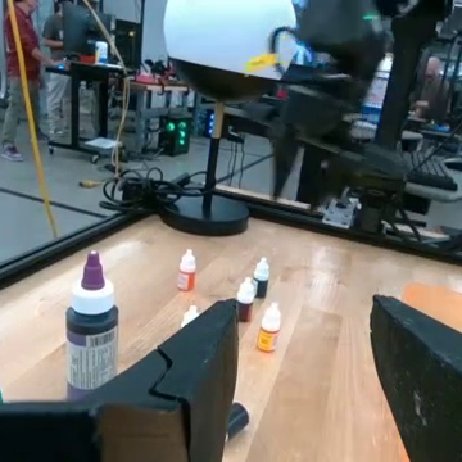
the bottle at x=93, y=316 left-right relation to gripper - Left.
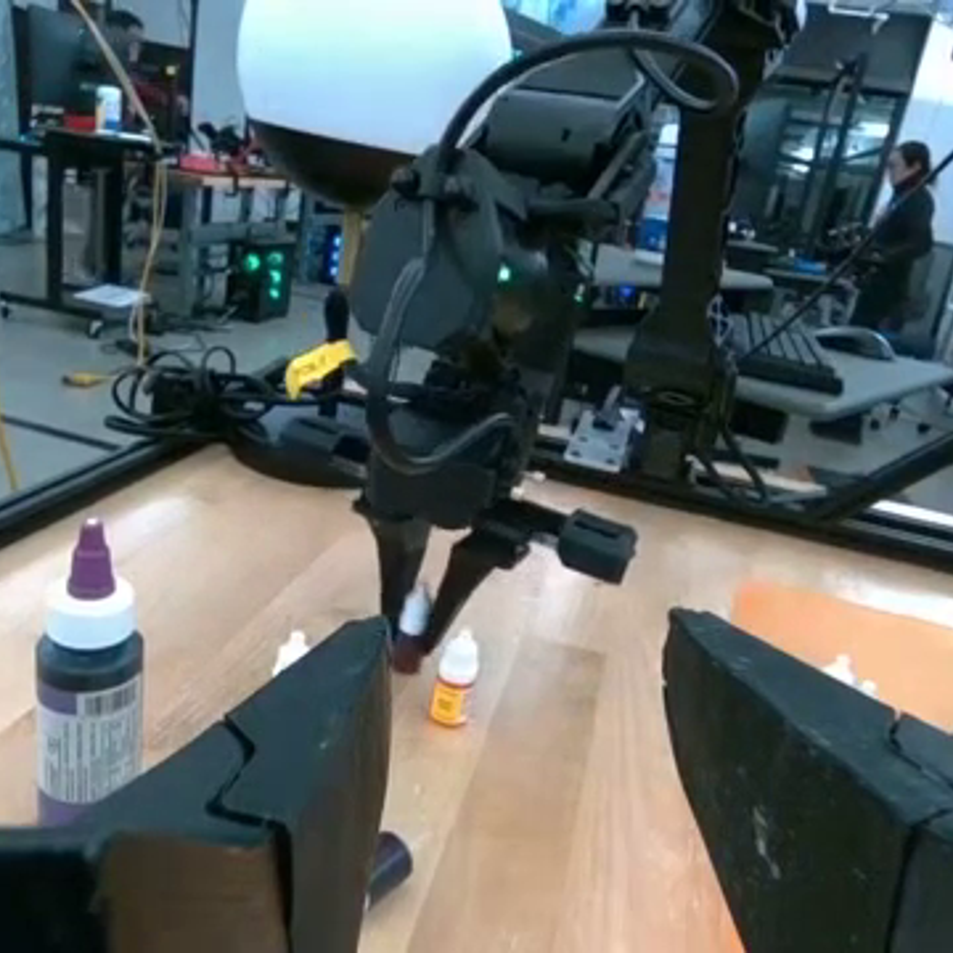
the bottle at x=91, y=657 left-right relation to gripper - Left.
